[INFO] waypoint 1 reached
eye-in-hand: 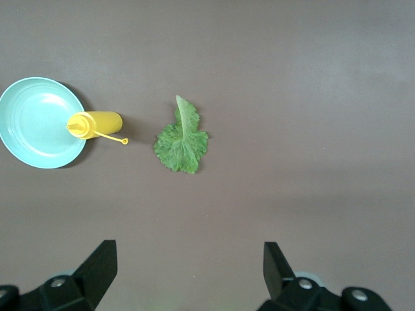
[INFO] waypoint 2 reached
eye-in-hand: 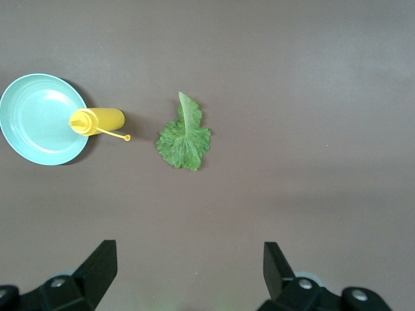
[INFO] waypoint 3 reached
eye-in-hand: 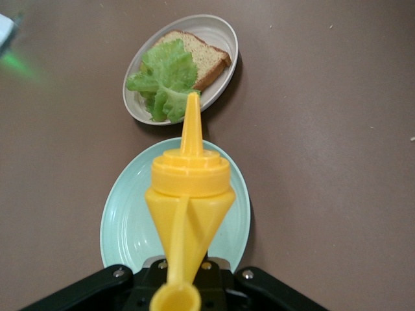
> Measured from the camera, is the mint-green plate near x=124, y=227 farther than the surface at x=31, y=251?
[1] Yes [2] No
2
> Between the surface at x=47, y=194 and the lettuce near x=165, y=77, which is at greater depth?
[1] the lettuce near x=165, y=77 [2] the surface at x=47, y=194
2
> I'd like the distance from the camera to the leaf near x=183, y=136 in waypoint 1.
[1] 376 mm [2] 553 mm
2
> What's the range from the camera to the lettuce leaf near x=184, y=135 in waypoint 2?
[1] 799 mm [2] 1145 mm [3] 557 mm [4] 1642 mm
3
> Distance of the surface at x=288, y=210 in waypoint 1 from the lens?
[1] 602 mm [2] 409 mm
1
